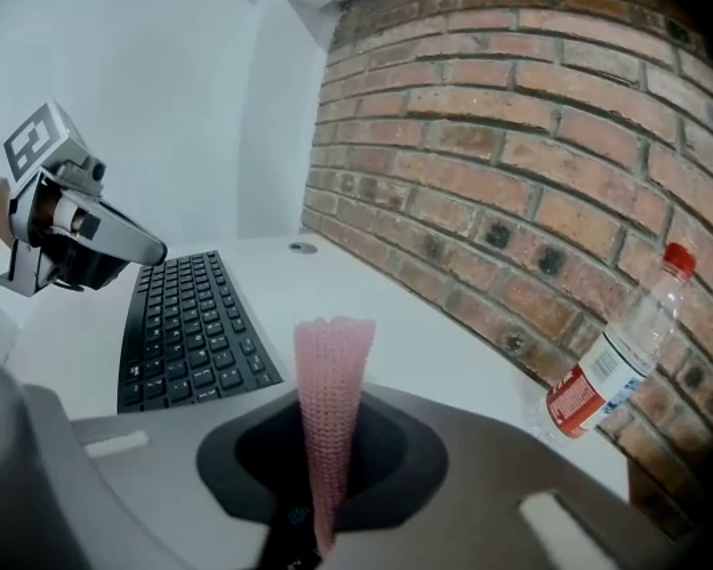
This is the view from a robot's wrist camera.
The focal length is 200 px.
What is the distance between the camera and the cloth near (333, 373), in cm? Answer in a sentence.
The depth is 7 centimetres.

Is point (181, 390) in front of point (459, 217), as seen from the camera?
Yes

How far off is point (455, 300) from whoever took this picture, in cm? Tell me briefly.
Roughly 32 centimetres from the viewpoint.

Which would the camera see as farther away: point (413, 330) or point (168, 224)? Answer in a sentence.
Point (168, 224) is the farther one.

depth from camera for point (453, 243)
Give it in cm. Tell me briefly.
Maybe 30 centimetres.

